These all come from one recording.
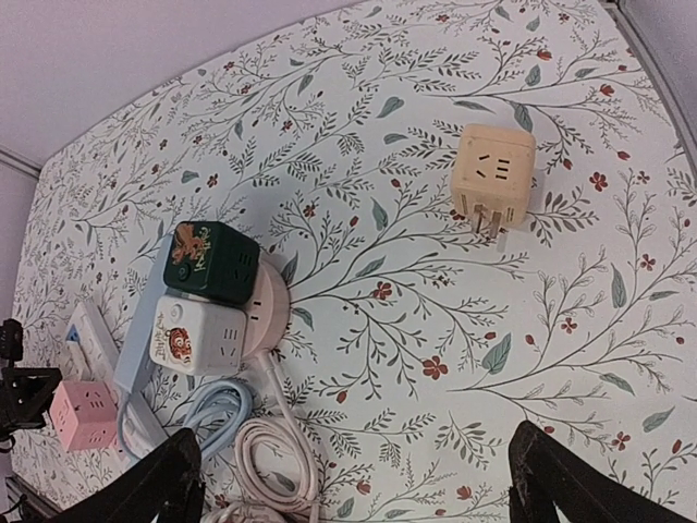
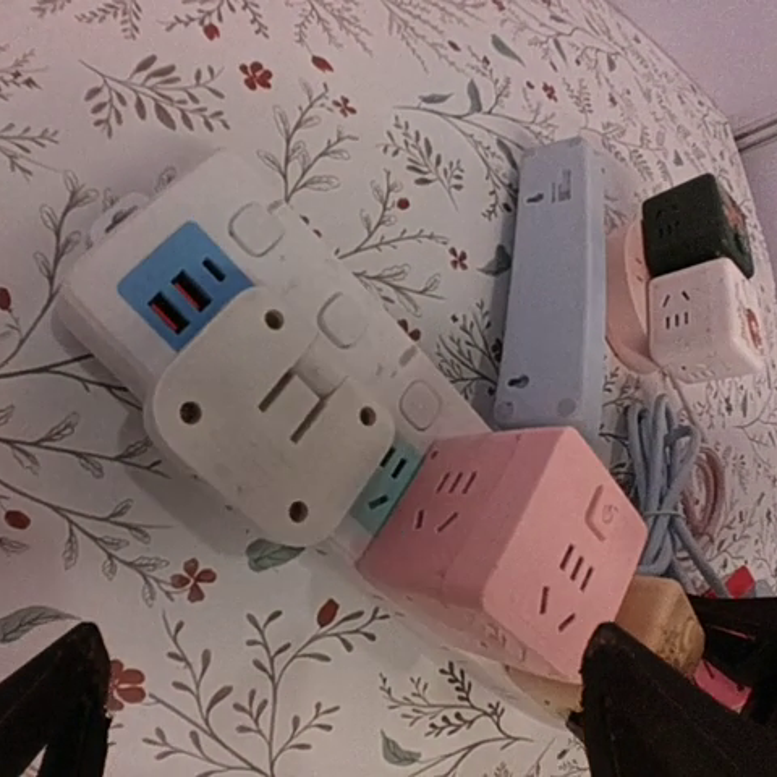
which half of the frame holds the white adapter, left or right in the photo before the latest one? left
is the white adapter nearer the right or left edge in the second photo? right
